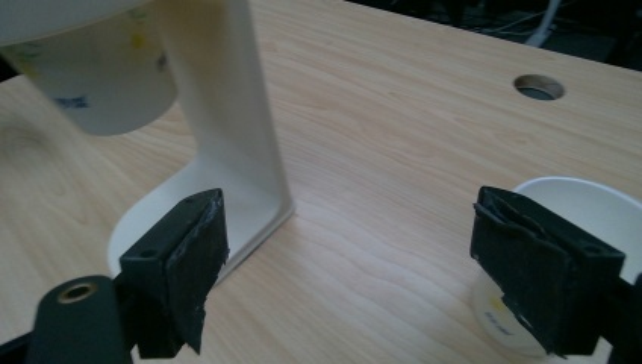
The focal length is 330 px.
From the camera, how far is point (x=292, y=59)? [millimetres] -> approximately 417 mm
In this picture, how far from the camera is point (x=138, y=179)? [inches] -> approximately 11.6 in
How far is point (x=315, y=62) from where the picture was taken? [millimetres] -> approximately 409 mm
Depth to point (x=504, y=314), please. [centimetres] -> approximately 17.5 cm
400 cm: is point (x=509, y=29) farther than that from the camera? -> no
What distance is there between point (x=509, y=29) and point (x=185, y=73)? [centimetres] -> approximately 207.4 cm
